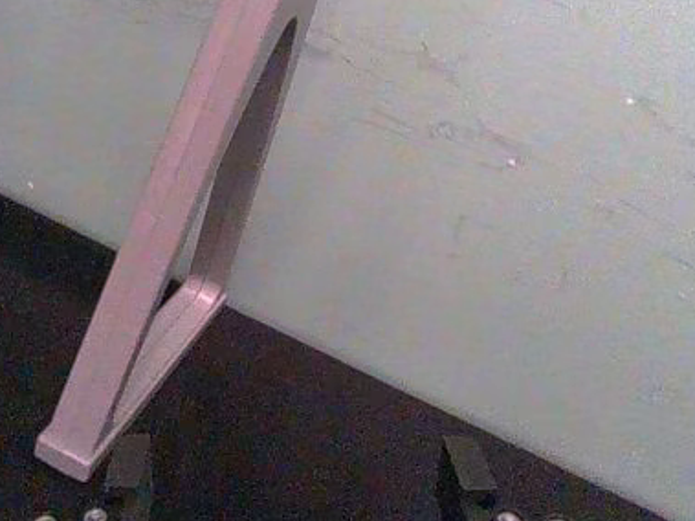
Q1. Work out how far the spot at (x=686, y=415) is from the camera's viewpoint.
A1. 0.430 m

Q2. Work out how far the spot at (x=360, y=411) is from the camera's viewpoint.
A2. 0.411 m

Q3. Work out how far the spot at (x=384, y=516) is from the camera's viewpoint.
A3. 0.351 m

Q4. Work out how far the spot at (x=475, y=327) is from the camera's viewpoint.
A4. 0.430 m

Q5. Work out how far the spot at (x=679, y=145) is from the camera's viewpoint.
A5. 0.375 m

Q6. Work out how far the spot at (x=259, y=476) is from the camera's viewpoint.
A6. 0.337 m

